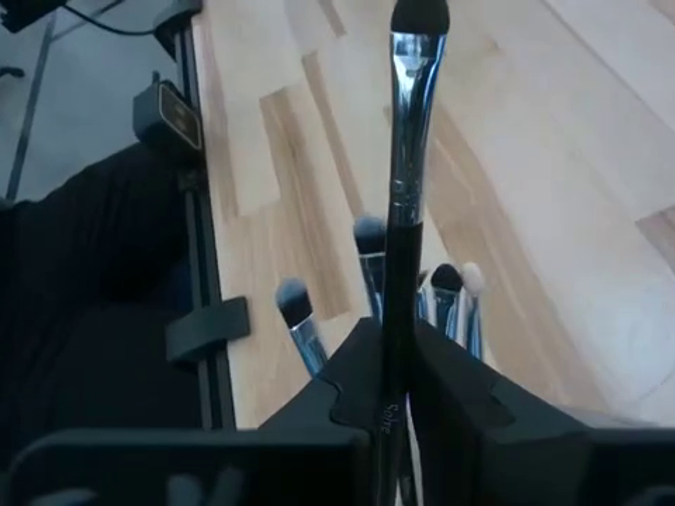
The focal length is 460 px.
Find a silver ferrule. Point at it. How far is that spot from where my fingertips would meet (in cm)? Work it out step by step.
Where the fingertips would meet: pixel (395, 334), depth ≈ 10.9 cm
Silver ferrule: pixel (419, 49), depth ≈ 7.5 cm
Forward = object depth - fingertip depth = 7.5 - 10.9 = -3.4 cm
Right of the fingertips ≈ 0.1 cm
Down from the fingertips ≈ -5.2 cm
Total distance = sqrt(forward^2 + right^2 + down^2) = sqrt((-3.4)^2 + 0.1^2 + (-5.2)^2) = 6.2 cm
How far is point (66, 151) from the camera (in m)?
2.231
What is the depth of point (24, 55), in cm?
290.5
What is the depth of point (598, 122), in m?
0.260
